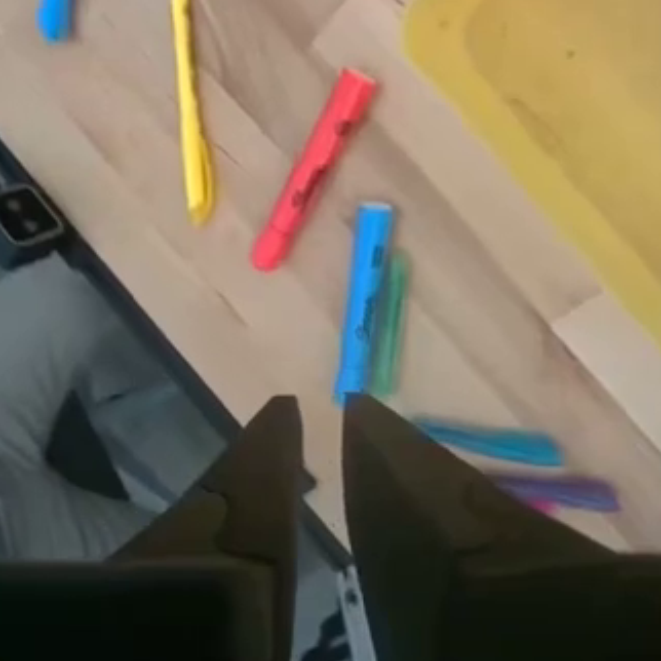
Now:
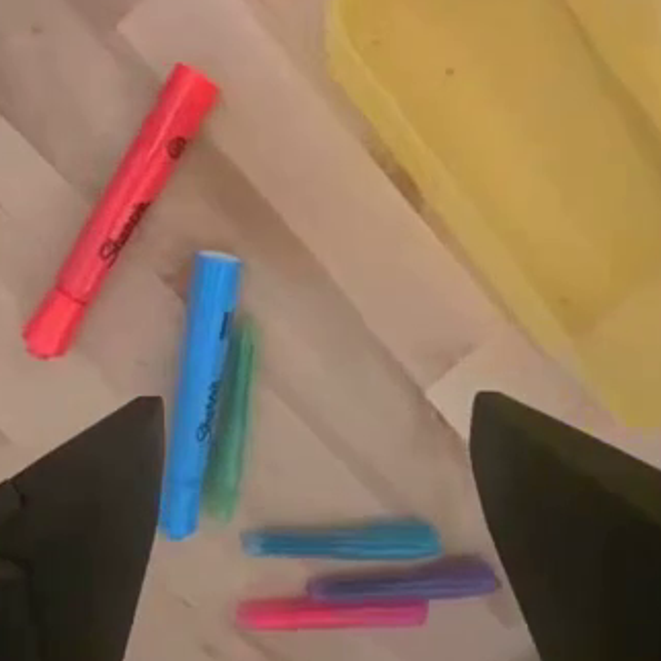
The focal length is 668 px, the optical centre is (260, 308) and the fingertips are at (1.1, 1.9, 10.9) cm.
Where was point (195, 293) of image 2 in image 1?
[357, 232]
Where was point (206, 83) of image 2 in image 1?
[363, 80]
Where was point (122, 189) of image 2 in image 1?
[308, 158]
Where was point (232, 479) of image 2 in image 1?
[385, 371]
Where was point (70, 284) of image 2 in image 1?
[276, 221]
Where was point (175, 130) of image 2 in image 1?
[341, 115]
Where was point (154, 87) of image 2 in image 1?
[331, 85]
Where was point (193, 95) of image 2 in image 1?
[352, 90]
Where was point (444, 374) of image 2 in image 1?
[569, 312]
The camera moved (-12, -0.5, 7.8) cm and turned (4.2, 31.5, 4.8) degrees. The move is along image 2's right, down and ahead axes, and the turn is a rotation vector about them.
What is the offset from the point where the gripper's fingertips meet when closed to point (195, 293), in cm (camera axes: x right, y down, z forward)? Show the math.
Match in image 1: (357, 232)
Lens distortion: small
Without the rotation = (357, 232) rotated by (-4.2, -31.5, -4.8) degrees = (-31, 287)
Parallax in x = -31 - 195 = -226 px
Pixels from centre = -31 - 260 = -291 px
Depth = (focal length * move right - pixels from centre * move ahead) / parallax = (668 * (-12) - (-291) * 7.8) / (-226) = (-8016 - (-2269.8)) / (-226) = -5746.2 / (-226) = 25.4 cm
Right of the camera = (x - centre x) * depth / focal length = (195 - 260) * 25.4 / 668 = -2.5 cm
Down from the camera = (y - centre y) * depth / focal length = (293 - 308) * 25.4 / 668 = -0.6 cm
Offset = (right, down, depth) - fingertips = (-2.5, -0.6, 25.4) - (1.1, 1.9, 10.9) = (-3.6, -2.5, 14.5) cm
Between the fingers? no
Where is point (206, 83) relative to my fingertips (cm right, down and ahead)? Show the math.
Match in image 1: (363, 80)
Lens distortion: small
Without the rotation = (363, 80) rotated by (-4.2, -31.5, -4.8) degrees = (-37, 127)
Parallax in x = -37 - 206 = -243 px
Pixels from centre = -37 - 260 = -297 px
Depth = (focal length * move right - pixels from centre * move ahead) / parallax = (668 * (-12) - (-297) * 7.8) / (-243) = (-8016 - (-2316.6)) / (-243) = -5699.4 / (-243) = 23.5 cm
Right of the camera = (x - centre x) * depth / focal length = (206 - 260) * 23.5 / 668 = -1.9 cm
Down from the camera = (y - centre y) * depth / focal length = (83 - 308) * 23.5 / 668 = -7.9 cm
Offset = (right, down, depth) - fingertips = (-1.9, -7.9, 23.5) - (1.1, 1.9, 10.9) = (-3.0, -9.8, 12.6) cm
Between the fingers? no
